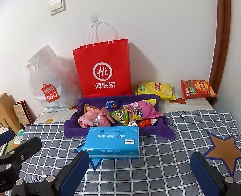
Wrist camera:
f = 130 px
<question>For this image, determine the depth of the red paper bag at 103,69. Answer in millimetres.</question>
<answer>524 mm</answer>
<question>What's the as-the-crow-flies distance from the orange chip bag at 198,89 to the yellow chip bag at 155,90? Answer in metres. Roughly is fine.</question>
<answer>0.23 m</answer>
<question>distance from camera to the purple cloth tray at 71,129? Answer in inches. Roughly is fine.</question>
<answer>17 in</answer>
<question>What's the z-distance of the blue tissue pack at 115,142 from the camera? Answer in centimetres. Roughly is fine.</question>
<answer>32 cm</answer>
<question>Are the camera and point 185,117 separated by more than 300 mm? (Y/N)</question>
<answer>Y</answer>
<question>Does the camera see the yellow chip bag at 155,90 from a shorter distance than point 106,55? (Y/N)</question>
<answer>N</answer>
